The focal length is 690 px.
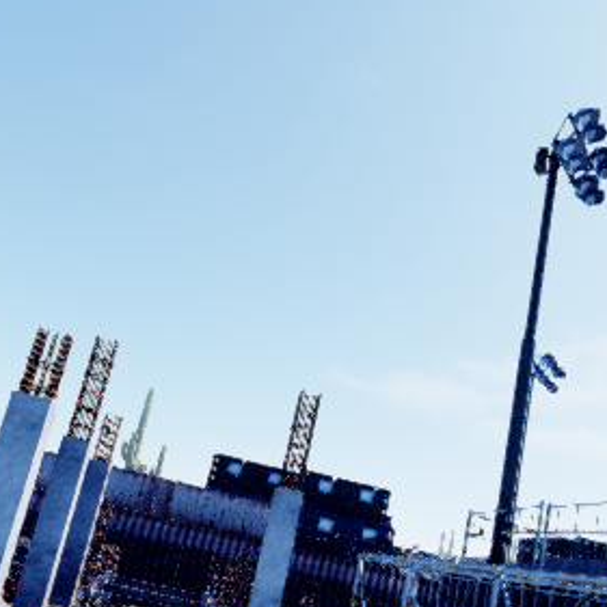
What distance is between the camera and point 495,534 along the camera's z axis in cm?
1567

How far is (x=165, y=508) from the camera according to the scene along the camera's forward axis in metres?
40.3

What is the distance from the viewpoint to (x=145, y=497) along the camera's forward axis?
40360 mm

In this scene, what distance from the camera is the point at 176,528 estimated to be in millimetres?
37858

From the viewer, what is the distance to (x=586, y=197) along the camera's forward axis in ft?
63.8

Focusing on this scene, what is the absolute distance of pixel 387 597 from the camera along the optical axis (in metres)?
38.6

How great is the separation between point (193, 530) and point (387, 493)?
14.2 m

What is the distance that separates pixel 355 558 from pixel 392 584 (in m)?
3.20

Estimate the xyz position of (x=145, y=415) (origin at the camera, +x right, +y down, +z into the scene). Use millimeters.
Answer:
(-12443, 9112, 53151)

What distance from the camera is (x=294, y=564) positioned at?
126ft

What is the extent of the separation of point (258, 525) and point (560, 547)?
1902cm

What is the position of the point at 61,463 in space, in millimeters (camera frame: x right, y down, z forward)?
(-5394, 3624, 14864)

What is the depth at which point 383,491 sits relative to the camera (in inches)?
1797

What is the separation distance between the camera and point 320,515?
41940 millimetres

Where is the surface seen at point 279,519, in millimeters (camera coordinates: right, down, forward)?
(-563, 5027, 15310)

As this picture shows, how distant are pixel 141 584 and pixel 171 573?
461 cm
